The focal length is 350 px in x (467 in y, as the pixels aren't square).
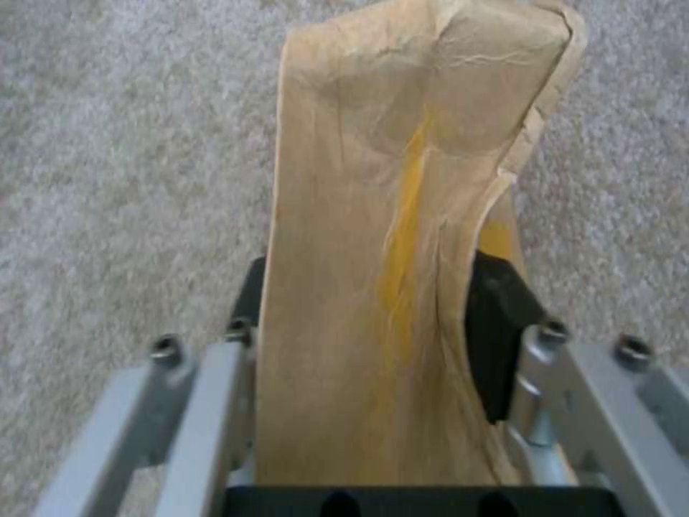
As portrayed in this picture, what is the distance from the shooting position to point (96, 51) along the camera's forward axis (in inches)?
8.23

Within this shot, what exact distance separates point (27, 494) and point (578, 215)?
9.46 inches

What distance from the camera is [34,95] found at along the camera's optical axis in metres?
0.200

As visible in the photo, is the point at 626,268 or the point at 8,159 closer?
the point at 626,268

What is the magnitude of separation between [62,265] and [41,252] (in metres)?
0.014

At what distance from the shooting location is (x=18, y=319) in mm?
155

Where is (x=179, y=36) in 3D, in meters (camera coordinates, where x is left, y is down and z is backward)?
(0.101, -0.100, -0.210)

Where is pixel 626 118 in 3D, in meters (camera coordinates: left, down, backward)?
(-0.138, -0.051, -0.173)

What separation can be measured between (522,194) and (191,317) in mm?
155

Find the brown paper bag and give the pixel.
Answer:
(387, 236)

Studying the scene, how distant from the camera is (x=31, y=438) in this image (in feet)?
0.453

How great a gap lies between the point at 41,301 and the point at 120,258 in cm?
3.6

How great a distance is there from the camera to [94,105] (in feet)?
0.640

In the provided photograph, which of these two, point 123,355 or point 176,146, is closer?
point 123,355

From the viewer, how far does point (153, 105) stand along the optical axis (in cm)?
19.3

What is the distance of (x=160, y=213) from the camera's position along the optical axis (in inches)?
6.67

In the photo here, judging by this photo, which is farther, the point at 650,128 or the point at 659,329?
the point at 650,128

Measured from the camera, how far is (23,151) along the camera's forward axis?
0.613ft
